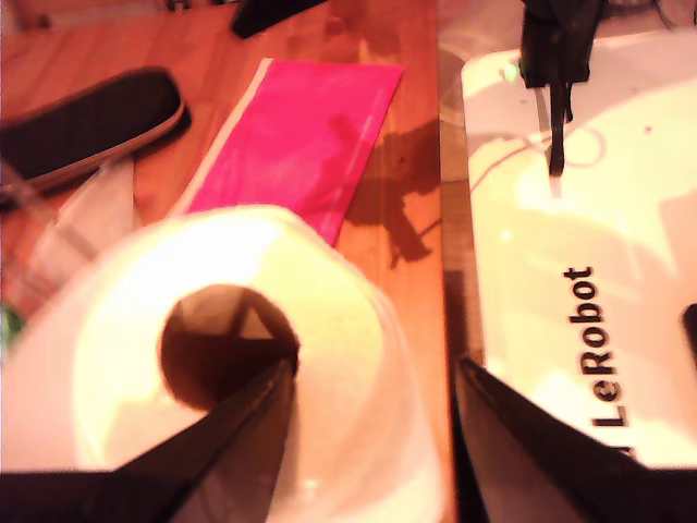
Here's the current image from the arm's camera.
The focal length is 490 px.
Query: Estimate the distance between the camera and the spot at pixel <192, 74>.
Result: The spot at pixel <192, 74> sits about 0.594 metres away.
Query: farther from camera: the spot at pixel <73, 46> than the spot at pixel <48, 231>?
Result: yes
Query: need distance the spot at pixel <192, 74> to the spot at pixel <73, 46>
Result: Looks like 0.224 metres.
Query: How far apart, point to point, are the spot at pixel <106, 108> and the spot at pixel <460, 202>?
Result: About 0.373 metres.
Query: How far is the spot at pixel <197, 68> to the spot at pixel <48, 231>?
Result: It's about 0.260 metres.
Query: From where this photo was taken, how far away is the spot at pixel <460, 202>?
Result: Roughly 0.425 metres.
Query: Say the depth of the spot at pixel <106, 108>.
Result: 0.510 metres, roughly.
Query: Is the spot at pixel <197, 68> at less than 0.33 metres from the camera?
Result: no
